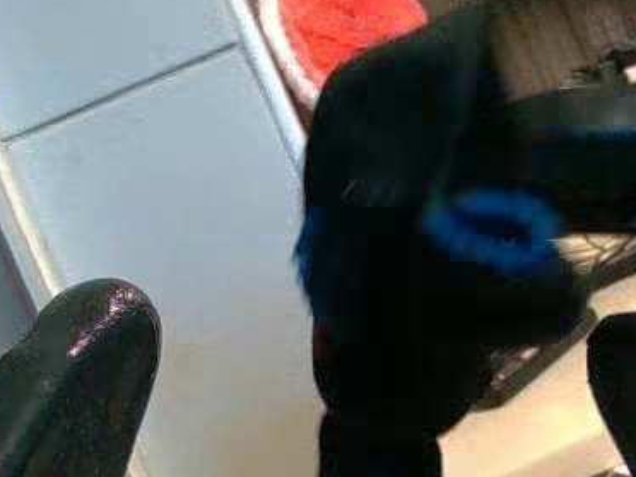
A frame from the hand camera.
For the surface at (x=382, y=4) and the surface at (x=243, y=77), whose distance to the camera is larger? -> the surface at (x=382, y=4)
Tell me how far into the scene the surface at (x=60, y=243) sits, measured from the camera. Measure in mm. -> 406 mm
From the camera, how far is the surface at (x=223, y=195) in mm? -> 401 mm
